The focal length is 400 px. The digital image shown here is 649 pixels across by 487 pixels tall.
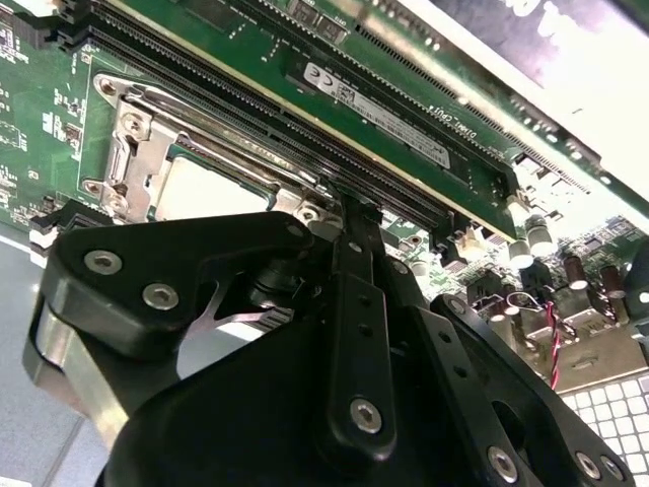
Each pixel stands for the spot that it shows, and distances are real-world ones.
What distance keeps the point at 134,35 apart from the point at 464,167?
0.10 meters

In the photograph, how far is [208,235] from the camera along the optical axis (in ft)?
0.31

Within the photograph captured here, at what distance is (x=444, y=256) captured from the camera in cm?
14.7

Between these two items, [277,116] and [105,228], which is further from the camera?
[277,116]

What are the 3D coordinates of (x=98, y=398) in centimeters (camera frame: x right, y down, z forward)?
(-3.7, 2.6, 6.6)

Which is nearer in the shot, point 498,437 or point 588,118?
point 588,118

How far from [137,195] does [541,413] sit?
6.10 inches

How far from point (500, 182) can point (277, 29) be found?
0.267 ft

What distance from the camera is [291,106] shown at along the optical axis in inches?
3.61

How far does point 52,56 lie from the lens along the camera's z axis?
0.13 m

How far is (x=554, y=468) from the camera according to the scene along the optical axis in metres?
0.08

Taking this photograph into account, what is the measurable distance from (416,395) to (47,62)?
151 mm

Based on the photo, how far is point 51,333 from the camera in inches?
2.82

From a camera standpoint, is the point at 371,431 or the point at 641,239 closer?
the point at 371,431

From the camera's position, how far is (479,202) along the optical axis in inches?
4.44

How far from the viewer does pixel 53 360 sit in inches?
2.92

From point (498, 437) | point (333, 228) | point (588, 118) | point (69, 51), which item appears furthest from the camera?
point (333, 228)

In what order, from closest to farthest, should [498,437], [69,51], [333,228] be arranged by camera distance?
1. [498,437]
2. [69,51]
3. [333,228]

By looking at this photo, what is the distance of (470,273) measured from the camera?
17.6 cm

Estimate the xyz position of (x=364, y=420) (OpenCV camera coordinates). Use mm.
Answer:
(6, 28, 62)

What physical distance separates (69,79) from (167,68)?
41 millimetres

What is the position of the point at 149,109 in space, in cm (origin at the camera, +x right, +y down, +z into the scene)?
(-5.8, -4.5, 13.4)
